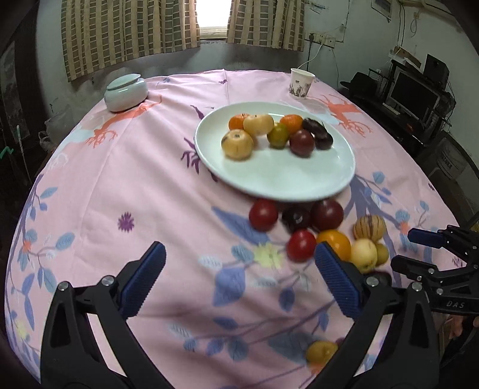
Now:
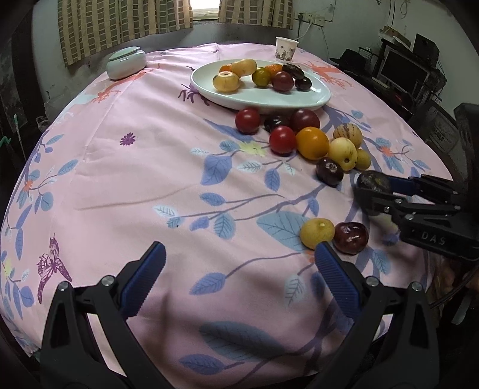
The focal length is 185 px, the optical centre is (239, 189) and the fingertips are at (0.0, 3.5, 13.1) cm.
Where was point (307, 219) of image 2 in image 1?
[315, 338]
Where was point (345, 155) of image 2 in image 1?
[365, 264]
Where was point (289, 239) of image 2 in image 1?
[297, 355]
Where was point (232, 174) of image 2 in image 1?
[246, 298]
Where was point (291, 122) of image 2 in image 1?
[312, 216]
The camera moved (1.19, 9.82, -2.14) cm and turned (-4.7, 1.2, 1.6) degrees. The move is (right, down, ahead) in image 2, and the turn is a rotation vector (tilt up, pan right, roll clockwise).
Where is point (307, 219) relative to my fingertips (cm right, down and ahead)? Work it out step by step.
Match in image 1: (315, 338)
Lens distortion: too large to triangulate
Estimated depth ≈ 15.4 cm
Right of the camera ≈ 6.0 cm
Down from the camera ≈ 2.6 cm
From the fingertips = (right, down, depth) - fingertips = (6.0, 2.6, 15.4) - (0.0, 3.5, 13.1) = (6.0, -0.9, 2.3) cm
Is that point where the fingertips would close? no
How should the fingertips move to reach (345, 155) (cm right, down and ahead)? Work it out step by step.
Match in image 1: (365, 264)
Lens distortion: too large to triangulate
Estimated depth ≈ 17.5 cm
Right of the camera ≈ 11.5 cm
Down from the camera ≈ -3.7 cm
From the fingertips = (right, down, depth) - fingertips = (11.5, -3.7, 17.5) - (0.0, 3.5, 13.1) = (11.5, -7.2, 4.4) cm
Is that point where the fingertips would close? no
